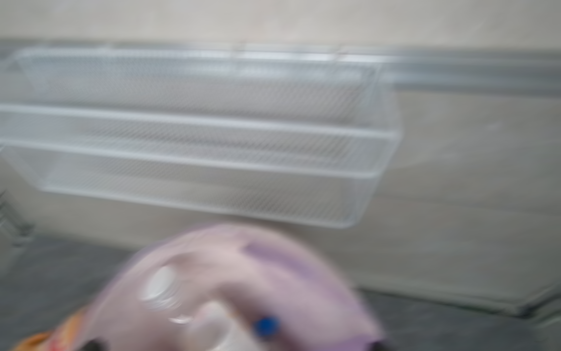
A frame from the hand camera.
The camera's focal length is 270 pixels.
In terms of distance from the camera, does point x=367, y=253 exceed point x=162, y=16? yes
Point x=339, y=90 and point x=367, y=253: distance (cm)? about 34.2 centimetres
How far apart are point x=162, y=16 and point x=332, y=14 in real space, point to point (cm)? about 18.4 centimetres
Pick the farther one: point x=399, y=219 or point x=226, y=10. point x=399, y=219
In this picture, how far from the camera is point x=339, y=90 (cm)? about 32.0 centimetres
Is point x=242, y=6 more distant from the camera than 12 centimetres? yes
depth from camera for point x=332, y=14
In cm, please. about 29.5 centimetres
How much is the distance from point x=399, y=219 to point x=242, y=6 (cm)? about 38.5 centimetres
